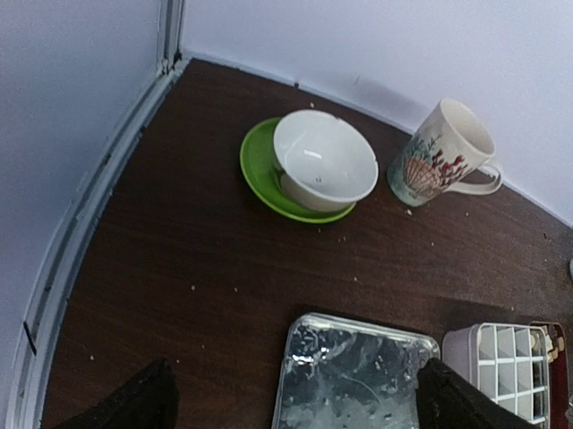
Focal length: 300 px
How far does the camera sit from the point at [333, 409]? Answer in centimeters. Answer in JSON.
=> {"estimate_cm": 24.8}
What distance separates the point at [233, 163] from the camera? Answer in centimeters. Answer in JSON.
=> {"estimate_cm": 34.0}
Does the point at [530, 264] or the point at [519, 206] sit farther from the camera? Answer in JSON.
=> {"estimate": "point at [519, 206]"}
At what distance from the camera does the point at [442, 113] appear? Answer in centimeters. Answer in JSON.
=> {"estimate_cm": 29.5}
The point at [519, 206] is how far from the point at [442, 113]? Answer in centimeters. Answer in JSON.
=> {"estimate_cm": 42.9}
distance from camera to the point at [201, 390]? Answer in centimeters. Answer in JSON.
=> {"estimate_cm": 22.3}
